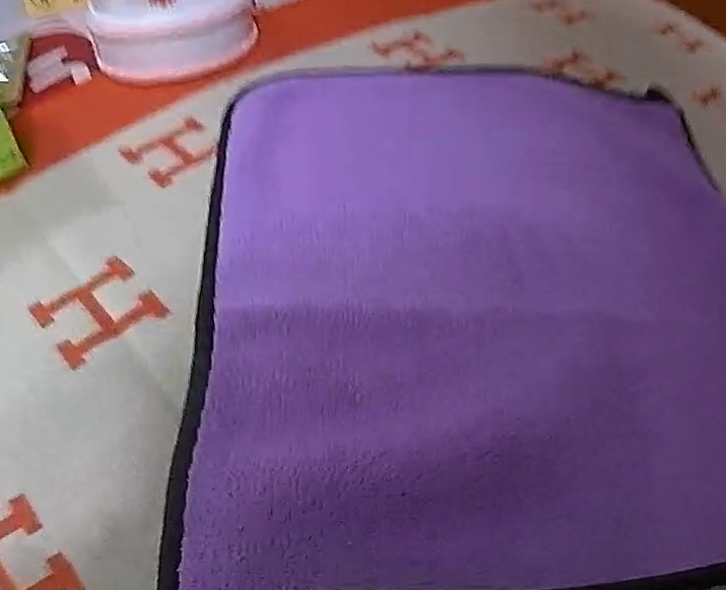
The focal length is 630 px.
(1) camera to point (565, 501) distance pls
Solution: ~19.2 centimeters
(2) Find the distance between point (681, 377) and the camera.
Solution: ~23.2 centimeters
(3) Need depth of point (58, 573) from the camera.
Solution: ~16.8 centimeters
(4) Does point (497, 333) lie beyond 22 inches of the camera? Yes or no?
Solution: no
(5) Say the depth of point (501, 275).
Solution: ~25.5 centimeters
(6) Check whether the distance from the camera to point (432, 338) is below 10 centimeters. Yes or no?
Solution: no
